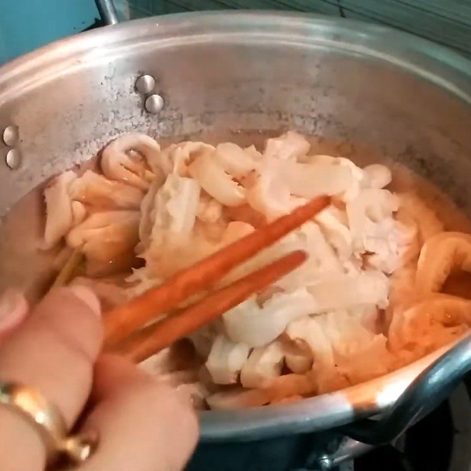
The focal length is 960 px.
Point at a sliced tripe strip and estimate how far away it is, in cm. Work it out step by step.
Pixel: (58, 209)
Endpoints: (52, 246), (63, 172)
Apparent size = √((63 − 52)² + (246 − 172)²) = 75 px
Actual size ≈ 4.5 cm
Depth = focal length × actual size / apparent size = 960 × 4.5 / 75 = 57.6 cm
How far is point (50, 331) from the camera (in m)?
0.339
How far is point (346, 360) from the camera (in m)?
0.475
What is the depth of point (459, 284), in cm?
52.9
